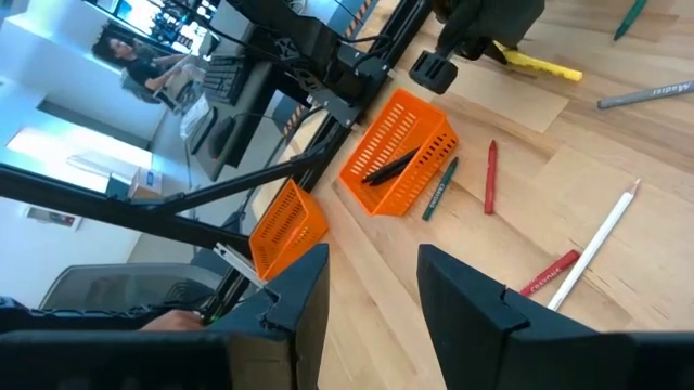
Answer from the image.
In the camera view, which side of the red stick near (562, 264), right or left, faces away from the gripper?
Right.
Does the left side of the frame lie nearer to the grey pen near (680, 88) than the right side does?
No.
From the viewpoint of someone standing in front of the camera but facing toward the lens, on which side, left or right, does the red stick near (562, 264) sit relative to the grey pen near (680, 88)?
Right.
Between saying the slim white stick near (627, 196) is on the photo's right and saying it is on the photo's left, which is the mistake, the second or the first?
The second.
